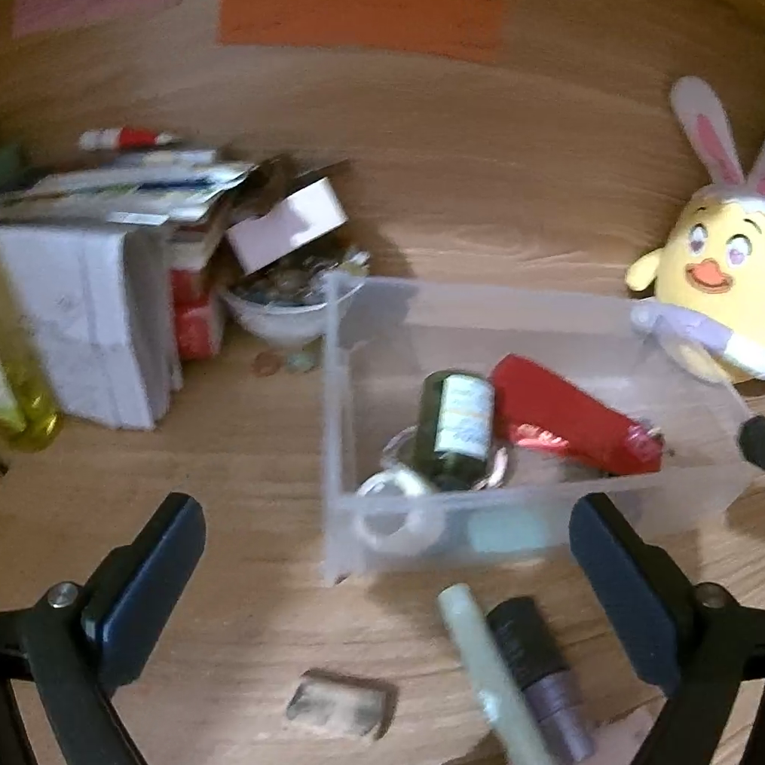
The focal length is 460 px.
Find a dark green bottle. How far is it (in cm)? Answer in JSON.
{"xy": [453, 445], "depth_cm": 22.4}
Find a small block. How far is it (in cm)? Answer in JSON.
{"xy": [327, 703], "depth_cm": 15.2}
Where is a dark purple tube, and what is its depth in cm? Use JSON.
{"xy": [532, 655], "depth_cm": 15.9}
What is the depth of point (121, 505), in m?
0.220
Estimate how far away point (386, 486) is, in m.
0.215
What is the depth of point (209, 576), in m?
0.200
